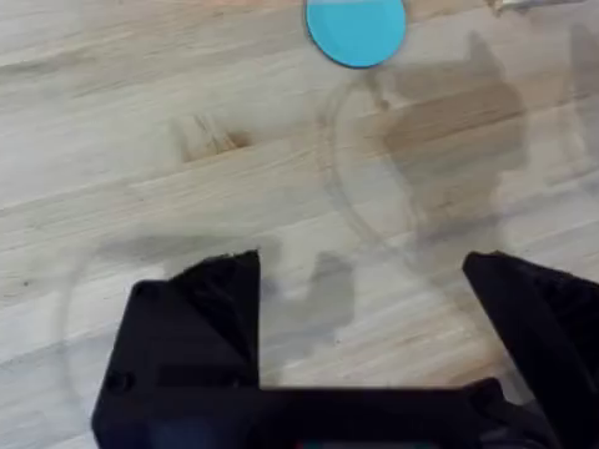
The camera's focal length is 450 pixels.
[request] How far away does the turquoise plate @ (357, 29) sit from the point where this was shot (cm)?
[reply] 51.7 cm
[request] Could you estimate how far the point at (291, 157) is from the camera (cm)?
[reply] 49.0 cm
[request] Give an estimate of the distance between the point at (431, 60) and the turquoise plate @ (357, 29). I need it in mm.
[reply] 95 mm
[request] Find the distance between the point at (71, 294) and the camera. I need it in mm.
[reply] 424 mm
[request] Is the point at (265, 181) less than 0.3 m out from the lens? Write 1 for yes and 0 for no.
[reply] 0
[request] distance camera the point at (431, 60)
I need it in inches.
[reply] 21.3 in
